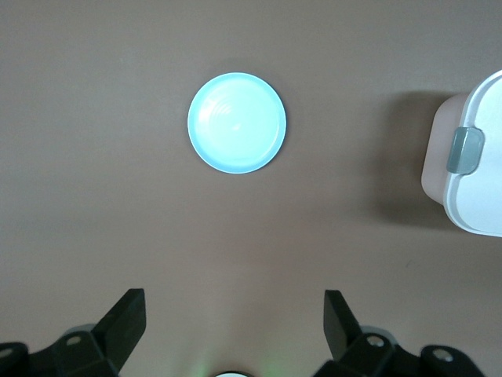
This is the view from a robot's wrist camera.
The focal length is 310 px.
the blue plate real width: 18.7 centimetres.
distant one of the blue plate, the box: The blue plate.
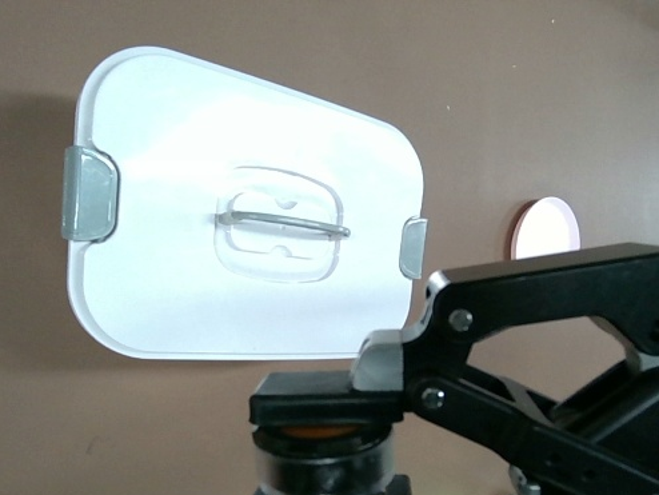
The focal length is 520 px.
the box real width: 32.5 centimetres.
distant one of the orange switch, the box: The box.
